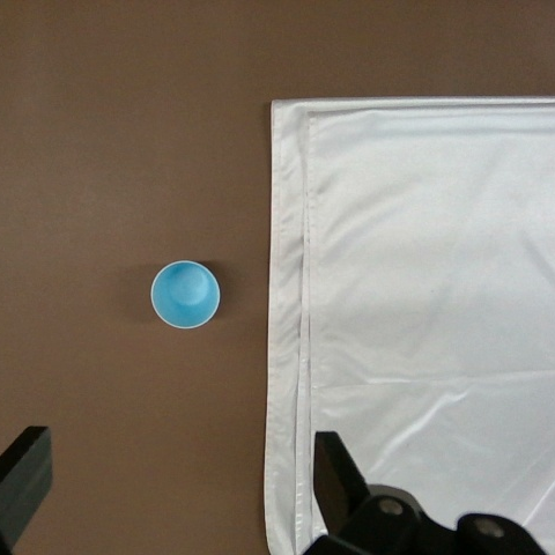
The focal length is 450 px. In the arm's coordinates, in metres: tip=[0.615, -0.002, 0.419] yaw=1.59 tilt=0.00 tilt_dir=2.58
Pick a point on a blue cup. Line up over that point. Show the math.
Blue cup: pixel (186, 294)
Spot straight below the gripper: (203, 305)
Gap right in the image: about -0.022 m
Gap up in the image: about 0.011 m
Image right, in the arm's axes = (cos(yaw), sin(yaw)) = (cos(1.59), sin(1.59)) = (-0.019, 1.000)
Image up, in the arm's axes = (-sin(yaw), cos(yaw)) = (-1.000, -0.019)
Move = gap right * image right + gap up * image up = -0.022 * (-0.019, 1.000) + 0.011 * (-1.000, -0.019) = (-0.011, -0.022) m
New position = tip + move = (0.615, -0.002) + (-0.011, -0.022) = (0.604, -0.024) m
Length of the move = sqrt((-0.011)^2 + (-0.022)^2) = 0.025 m
Already lined up (within 0.02 m)? 0.025 >= 0.02, so no
